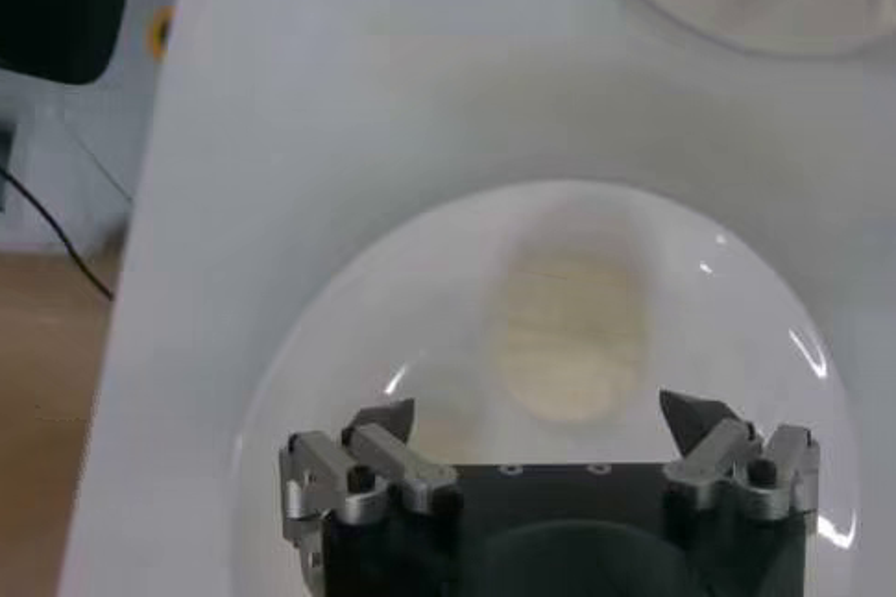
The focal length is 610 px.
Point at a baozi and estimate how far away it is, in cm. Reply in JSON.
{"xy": [564, 333], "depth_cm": 31.2}
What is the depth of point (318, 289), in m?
0.296
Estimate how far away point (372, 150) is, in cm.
30.3
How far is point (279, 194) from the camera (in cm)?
29.4
